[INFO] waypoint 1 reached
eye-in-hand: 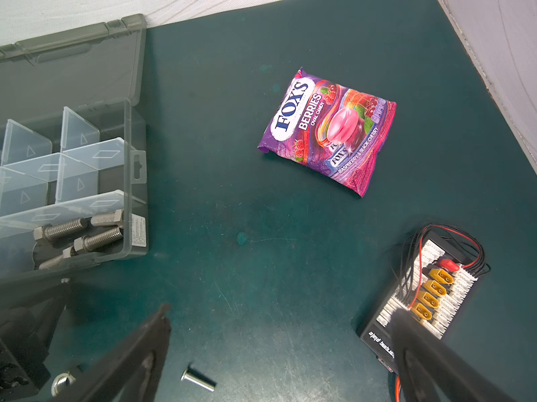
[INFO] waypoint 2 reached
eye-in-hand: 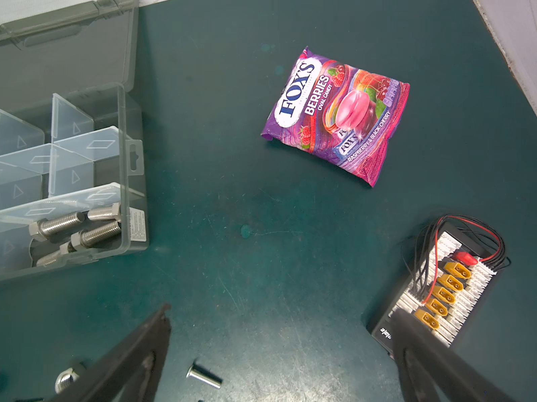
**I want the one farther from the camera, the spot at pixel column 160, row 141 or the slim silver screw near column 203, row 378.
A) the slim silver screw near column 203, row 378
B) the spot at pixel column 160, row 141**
B

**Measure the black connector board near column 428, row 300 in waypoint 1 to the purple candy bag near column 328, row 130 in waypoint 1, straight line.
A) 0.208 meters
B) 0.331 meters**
A

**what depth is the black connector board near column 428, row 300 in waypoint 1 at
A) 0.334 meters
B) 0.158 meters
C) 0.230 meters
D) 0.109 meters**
C

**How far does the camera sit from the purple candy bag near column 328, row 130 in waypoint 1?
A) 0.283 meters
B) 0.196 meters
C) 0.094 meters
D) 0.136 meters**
A

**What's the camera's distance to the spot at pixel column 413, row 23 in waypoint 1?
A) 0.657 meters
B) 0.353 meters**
B

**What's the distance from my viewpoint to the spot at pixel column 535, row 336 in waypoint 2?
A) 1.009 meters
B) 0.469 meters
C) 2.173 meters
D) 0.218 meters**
D

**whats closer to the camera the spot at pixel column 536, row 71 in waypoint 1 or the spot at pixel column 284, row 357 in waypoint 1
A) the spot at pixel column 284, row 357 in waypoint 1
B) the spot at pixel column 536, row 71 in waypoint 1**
A

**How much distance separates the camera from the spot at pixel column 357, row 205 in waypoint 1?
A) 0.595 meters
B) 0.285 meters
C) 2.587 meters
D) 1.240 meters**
B

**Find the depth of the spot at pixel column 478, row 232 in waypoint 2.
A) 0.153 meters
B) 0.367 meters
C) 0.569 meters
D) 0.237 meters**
D

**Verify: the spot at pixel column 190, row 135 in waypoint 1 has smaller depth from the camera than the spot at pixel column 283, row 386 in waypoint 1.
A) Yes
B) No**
B

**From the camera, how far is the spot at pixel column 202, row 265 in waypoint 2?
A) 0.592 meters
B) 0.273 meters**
B

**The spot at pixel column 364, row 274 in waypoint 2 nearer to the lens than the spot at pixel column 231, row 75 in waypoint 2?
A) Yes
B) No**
A

